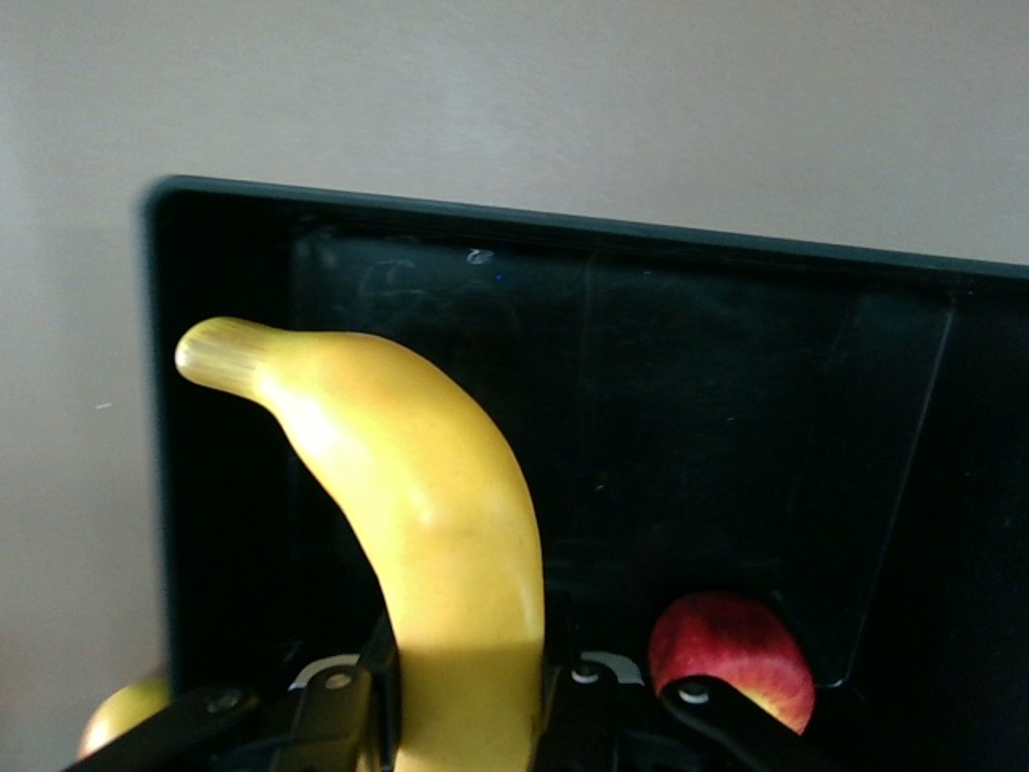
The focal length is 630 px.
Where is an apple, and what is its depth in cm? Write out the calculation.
Location: (724, 636)
Opposite edges: (653, 630), (811, 676)
Apparent size = sqrt((811 - 653)^2 + (676 - 630)^2) = 165 px
Actual size ≈ 7.1 cm
Distance from the camera = focal length * actual size / apparent size = 630 * 7.1 / 165 = 27.1 cm
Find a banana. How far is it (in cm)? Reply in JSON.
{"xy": [412, 459], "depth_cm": 12.6}
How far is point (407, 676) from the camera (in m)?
0.13
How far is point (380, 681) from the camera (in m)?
0.12
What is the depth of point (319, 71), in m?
0.26
